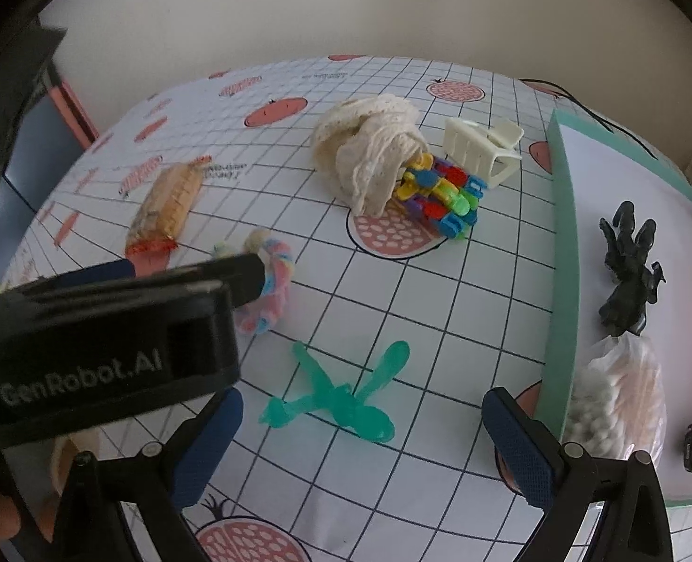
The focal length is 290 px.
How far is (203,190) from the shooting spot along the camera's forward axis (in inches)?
8.52

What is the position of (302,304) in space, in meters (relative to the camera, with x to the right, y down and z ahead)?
(-0.022, 0.012, 0.146)

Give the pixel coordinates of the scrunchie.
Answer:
(271, 287)

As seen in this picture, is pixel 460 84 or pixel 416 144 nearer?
pixel 416 144

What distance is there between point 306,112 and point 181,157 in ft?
0.481

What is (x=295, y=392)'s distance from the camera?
0.405ft

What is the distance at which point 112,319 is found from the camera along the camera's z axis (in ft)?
0.121

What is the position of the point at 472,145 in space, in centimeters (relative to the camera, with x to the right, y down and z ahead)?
(7.8, -8.8, 15.7)

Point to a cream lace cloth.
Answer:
(369, 151)

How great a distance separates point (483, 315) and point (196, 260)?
0.176 metres

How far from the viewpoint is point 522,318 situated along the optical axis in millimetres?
123

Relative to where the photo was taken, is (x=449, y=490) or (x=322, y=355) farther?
(x=322, y=355)

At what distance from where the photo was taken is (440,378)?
0.117 meters

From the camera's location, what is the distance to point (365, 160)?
128mm

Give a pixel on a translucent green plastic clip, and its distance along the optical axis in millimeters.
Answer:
[341, 400], 114 millimeters

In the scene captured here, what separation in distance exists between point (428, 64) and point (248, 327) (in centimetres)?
39.5

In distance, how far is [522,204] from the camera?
159 mm

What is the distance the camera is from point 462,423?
0.345ft

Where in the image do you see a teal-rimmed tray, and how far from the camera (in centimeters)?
(562, 254), 12.4 centimeters

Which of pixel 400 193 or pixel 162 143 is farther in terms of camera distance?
pixel 162 143

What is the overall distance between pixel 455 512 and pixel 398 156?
157mm
